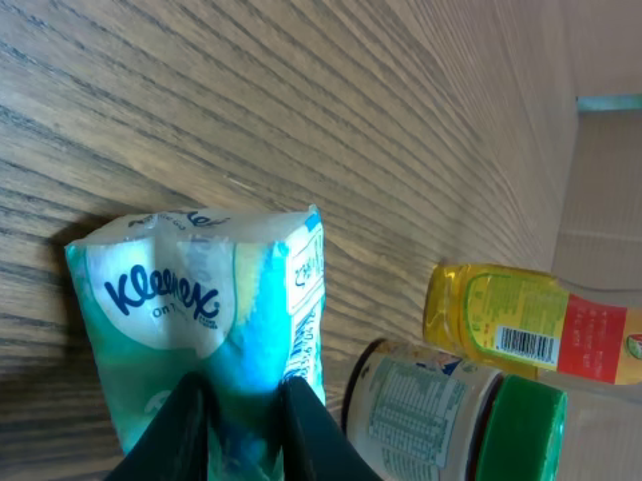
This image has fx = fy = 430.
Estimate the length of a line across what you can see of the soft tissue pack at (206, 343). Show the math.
Physical span ≈ 5.0 cm
Edges: (92, 345), (318, 343)
Apparent span = √((318 − 92)² + (345 − 343)²) = 226 px
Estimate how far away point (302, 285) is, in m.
0.085
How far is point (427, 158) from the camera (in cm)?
25.7
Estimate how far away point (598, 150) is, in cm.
70.2
